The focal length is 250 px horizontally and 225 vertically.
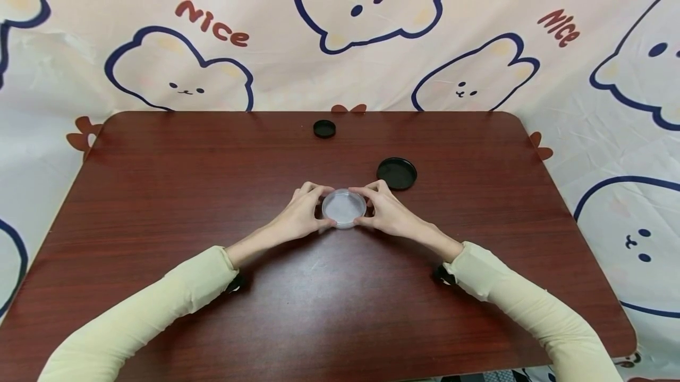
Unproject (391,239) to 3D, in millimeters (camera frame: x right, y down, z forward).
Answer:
(87, 102, 483)

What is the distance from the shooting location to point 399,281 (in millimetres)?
444

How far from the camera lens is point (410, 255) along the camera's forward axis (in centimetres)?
46.8

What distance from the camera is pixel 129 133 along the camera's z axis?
0.550m

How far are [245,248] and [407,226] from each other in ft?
0.767

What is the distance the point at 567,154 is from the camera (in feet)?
1.798

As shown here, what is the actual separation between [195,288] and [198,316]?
0.430 feet

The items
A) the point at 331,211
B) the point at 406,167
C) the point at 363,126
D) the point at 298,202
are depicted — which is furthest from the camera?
the point at 363,126

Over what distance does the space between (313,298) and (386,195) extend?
0.738ft

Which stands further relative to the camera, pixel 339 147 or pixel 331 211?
pixel 339 147

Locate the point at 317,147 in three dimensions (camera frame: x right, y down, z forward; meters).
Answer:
(-0.066, -0.111, 0.572)

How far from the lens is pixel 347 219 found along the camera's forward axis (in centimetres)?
49.9

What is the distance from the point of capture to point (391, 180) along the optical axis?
537 mm

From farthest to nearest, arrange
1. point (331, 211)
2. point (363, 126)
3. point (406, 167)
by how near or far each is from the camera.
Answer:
point (363, 126) → point (406, 167) → point (331, 211)

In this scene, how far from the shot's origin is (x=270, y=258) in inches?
17.76

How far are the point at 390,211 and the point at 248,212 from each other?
0.264 metres

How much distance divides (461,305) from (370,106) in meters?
0.509

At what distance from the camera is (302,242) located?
47.4cm

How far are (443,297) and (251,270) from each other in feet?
1.092

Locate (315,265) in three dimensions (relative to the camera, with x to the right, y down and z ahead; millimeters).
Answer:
(-54, 146, 447)

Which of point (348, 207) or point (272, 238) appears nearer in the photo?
point (272, 238)

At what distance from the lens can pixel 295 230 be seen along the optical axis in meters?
0.380
